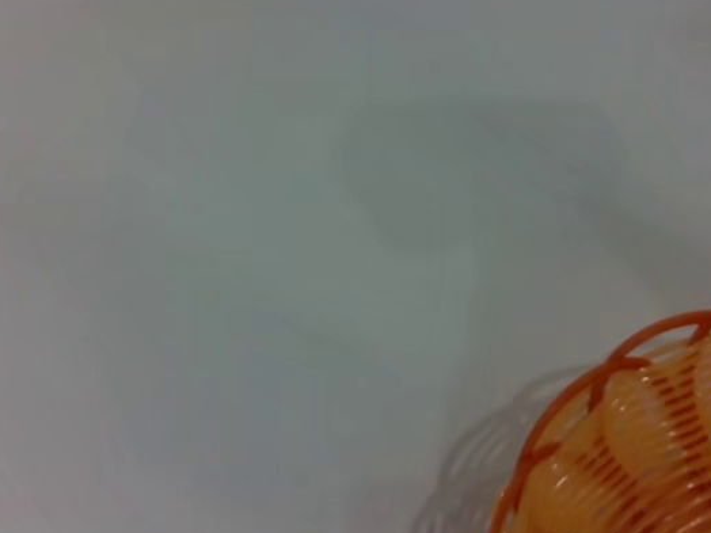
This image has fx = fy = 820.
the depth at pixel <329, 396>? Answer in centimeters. 25.0 centimeters
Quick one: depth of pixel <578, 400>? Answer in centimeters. 20.1 centimeters
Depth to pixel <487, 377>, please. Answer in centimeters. 25.5 centimeters
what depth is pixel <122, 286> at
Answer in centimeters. 26.6 centimeters
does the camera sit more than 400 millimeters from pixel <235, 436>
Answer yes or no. no
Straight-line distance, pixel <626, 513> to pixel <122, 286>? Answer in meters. 0.163 meters
